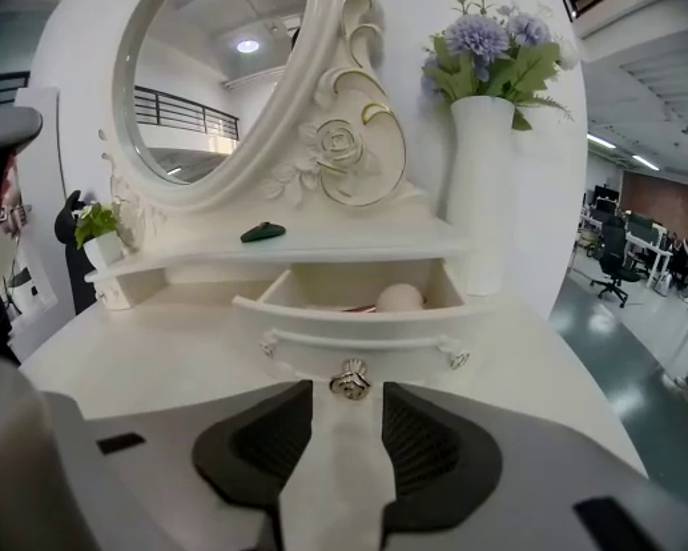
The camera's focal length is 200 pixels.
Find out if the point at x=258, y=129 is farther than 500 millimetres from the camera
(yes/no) No.
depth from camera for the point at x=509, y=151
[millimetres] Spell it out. One hundred seventy-two millimetres.
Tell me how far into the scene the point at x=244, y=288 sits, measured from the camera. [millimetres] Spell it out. Three hundred twenty-nine millimetres.
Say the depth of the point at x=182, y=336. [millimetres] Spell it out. Two hundred twenty-eight millimetres.
